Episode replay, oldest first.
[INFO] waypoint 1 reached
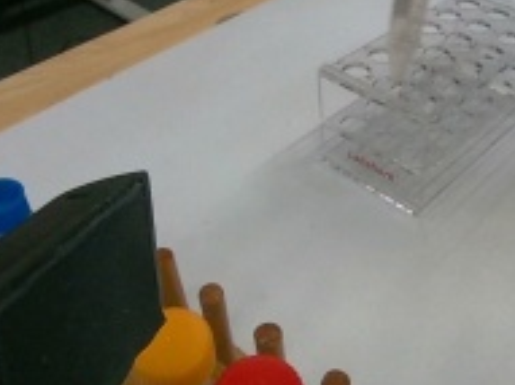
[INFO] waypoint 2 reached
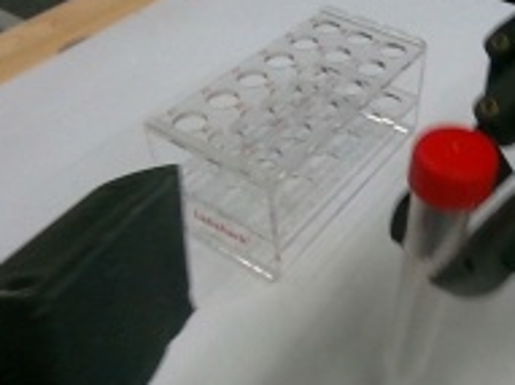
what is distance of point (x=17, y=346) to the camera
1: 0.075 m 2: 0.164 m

1

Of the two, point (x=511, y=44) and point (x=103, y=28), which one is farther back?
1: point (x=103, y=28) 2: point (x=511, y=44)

1

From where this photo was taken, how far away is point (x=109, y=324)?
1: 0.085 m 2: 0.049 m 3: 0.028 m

1

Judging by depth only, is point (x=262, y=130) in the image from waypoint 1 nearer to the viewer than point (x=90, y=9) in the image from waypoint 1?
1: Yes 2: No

1

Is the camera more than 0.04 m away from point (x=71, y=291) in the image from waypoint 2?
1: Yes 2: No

1

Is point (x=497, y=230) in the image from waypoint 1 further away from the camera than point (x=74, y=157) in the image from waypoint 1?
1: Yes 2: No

2

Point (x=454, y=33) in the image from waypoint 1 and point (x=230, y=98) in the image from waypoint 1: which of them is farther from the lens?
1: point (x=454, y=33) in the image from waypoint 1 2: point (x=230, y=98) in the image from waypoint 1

2

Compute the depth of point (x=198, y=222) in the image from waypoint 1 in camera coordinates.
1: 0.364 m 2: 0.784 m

1

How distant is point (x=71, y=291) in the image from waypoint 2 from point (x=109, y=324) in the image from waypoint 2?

0.010 m

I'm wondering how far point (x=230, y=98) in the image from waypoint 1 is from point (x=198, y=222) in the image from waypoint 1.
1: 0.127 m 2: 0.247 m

1

